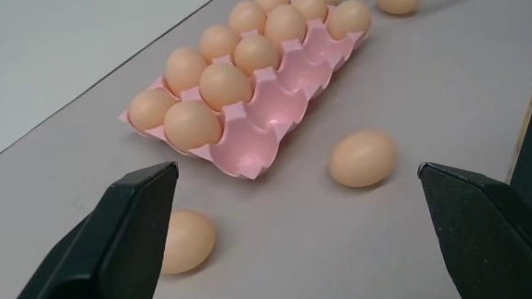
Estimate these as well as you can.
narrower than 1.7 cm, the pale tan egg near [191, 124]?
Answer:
no
